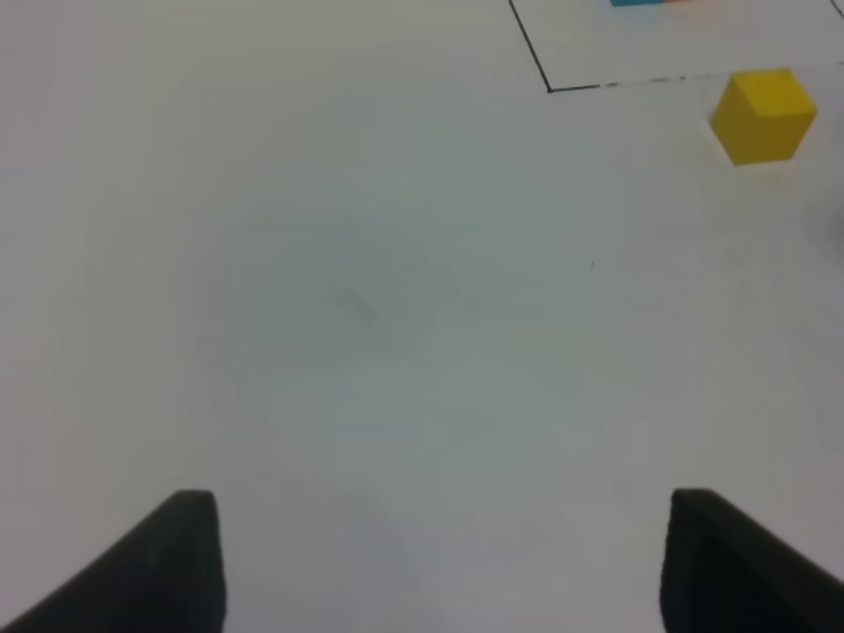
A grasp on the yellow cube requires a jaw opening of about 2.3 inches.
The distance between the lens and the yellow cube is 17.7 inches.
